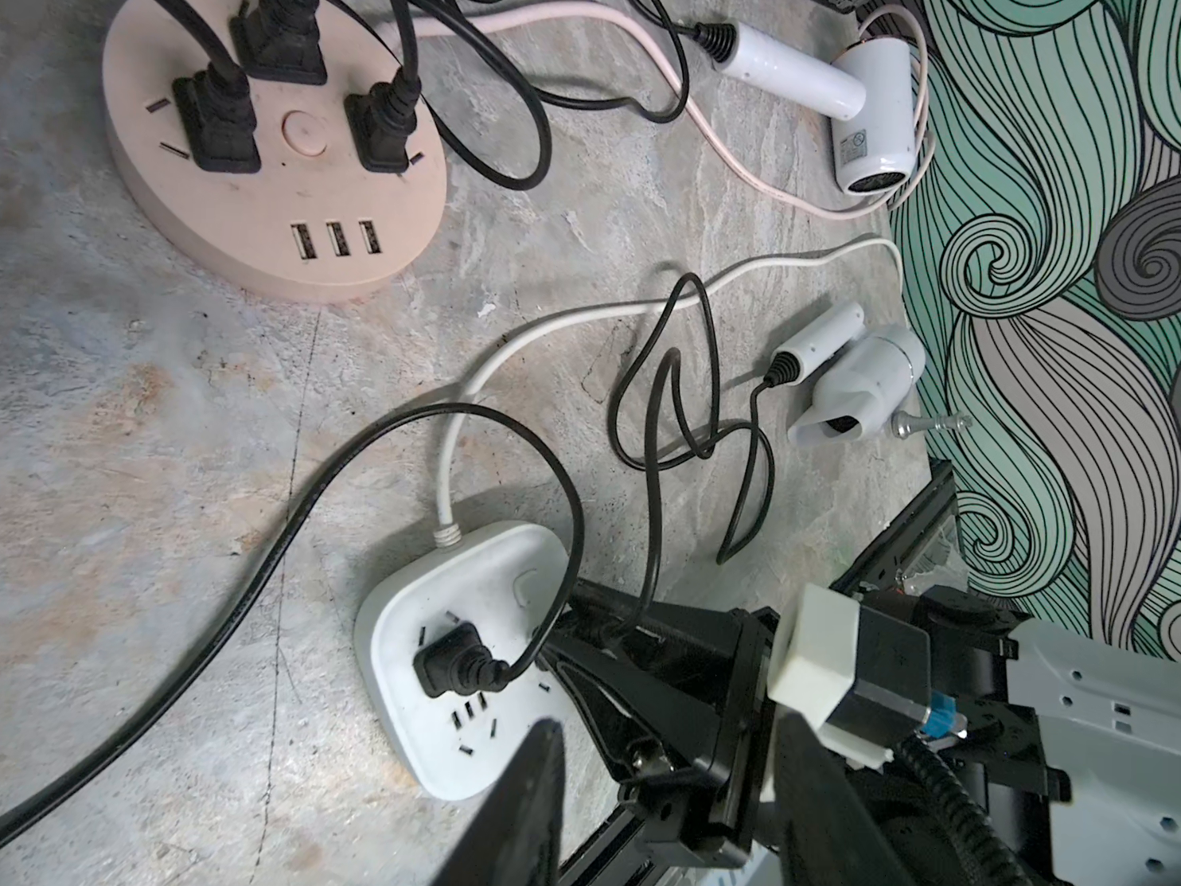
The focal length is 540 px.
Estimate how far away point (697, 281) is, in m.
0.366
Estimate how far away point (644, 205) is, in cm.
36.3
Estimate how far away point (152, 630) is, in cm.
19.0
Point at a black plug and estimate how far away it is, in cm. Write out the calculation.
Location: (384, 119)
Endpoints: (374, 171), (384, 82)
Apparent span = √((384 − 374)² + (171 − 82)²) = 90 px
Physical span ≈ 3.3 cm
Distance = focal length × physical span ÷ apparent span = 540 × 3.3 ÷ 90 = 19.8 cm
